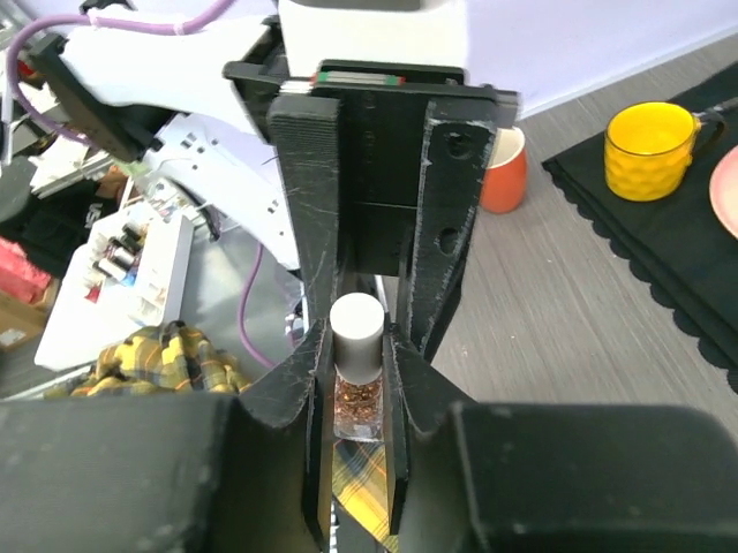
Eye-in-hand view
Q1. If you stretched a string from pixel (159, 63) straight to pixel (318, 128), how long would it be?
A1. Around 9 inches.

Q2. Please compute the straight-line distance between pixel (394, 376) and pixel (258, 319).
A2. About 25 inches apart.

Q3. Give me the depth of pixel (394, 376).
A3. About 4 inches from the camera.

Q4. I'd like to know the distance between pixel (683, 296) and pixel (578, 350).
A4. That's roughly 5 inches.

